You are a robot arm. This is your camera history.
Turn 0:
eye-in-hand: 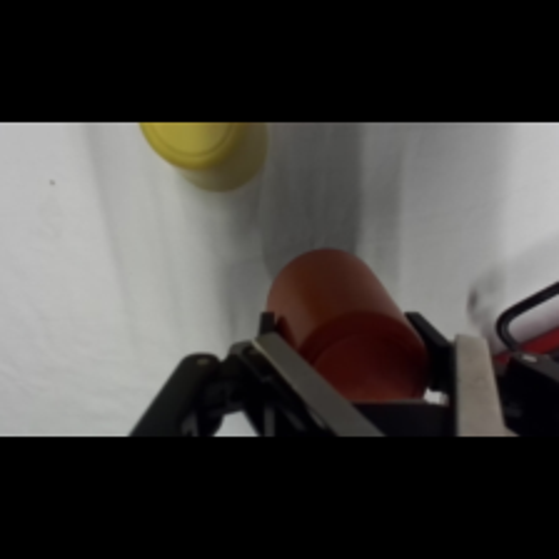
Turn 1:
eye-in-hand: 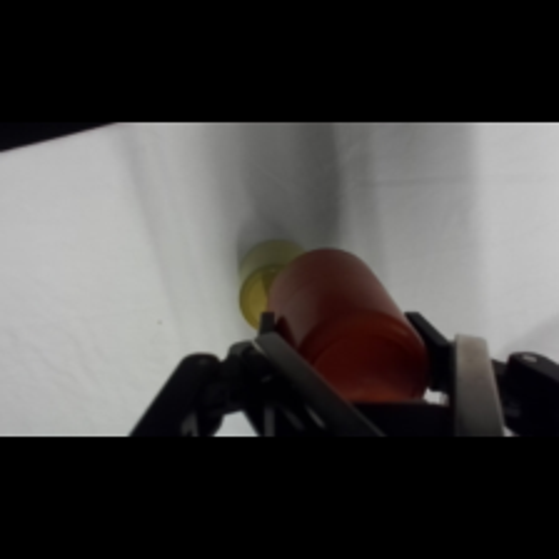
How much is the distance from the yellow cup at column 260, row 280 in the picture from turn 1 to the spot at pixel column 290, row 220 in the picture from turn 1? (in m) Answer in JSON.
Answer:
{"answer_m": 0.096}
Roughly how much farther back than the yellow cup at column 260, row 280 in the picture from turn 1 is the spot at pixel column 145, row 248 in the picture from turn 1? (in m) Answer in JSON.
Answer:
{"answer_m": 0.078}
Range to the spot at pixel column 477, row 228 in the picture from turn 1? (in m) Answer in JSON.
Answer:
{"answer_m": 0.293}
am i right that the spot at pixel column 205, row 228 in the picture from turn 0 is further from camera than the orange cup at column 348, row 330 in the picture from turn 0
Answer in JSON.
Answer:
{"answer": true}
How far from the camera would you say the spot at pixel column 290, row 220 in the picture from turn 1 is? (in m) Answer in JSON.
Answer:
{"answer_m": 0.292}
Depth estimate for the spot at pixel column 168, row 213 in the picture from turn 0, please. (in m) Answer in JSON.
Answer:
{"answer_m": 0.239}
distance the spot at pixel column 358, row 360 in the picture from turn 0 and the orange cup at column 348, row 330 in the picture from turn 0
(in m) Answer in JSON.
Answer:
{"answer_m": 0.013}
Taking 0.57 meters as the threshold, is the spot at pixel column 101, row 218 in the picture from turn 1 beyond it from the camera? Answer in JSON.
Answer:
{"answer": false}
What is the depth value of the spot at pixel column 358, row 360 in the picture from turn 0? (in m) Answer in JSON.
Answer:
{"answer_m": 0.114}
